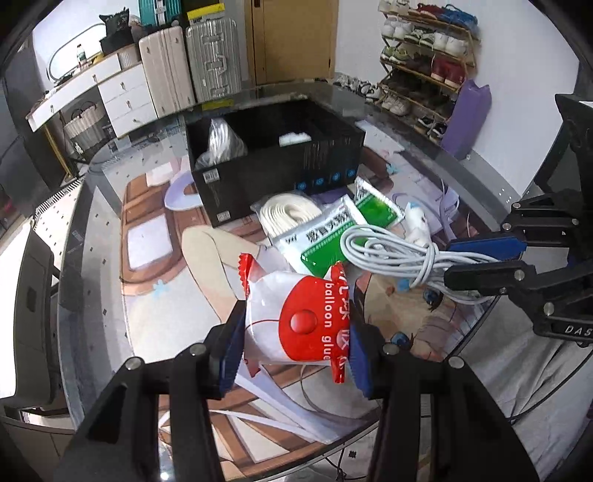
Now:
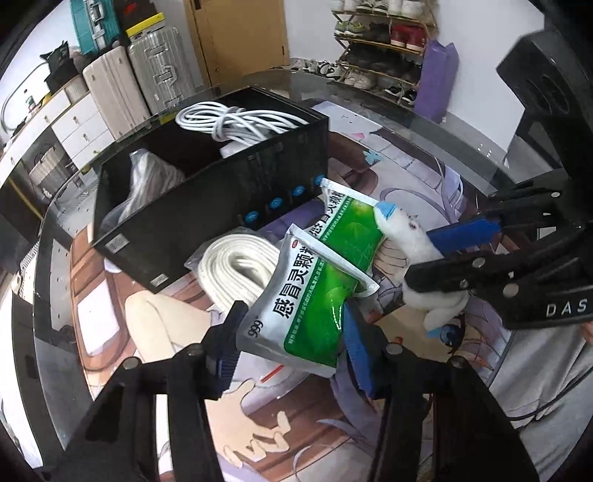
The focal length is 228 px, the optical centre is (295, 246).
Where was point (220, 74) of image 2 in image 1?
[266, 73]
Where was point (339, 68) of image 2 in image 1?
[379, 90]
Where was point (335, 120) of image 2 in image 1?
[368, 136]
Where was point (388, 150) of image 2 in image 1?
[405, 167]
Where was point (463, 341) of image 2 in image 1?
[440, 304]
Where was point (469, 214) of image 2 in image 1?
[460, 223]
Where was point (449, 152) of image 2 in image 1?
[455, 177]
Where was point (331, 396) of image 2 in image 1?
hidden
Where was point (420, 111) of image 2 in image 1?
[446, 146]
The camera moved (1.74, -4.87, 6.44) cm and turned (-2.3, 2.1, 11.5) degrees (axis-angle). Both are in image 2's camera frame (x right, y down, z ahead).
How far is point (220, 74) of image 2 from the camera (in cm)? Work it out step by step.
In image 1: (266, 73)
Lens distortion: too large to triangulate
Depth: about 154.9 cm
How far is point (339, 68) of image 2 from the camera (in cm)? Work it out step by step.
In image 1: (379, 90)
Lens distortion: too large to triangulate
Depth: about 133.3 cm
